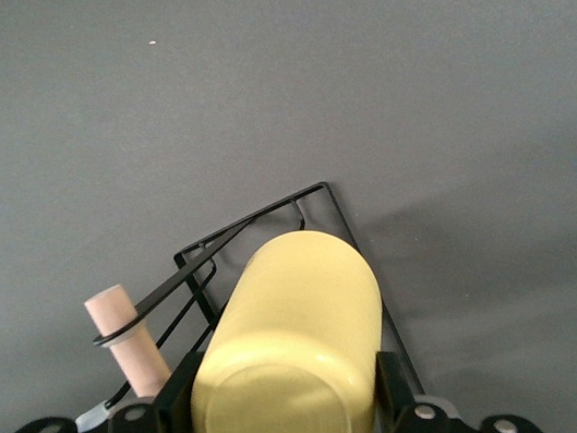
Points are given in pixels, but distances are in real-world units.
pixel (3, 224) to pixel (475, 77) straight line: 379 millimetres
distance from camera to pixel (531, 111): 271 millimetres
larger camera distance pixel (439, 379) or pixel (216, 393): pixel (439, 379)
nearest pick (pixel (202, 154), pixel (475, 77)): pixel (475, 77)
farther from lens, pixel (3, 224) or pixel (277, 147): pixel (3, 224)
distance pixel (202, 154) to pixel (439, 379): 250 millimetres
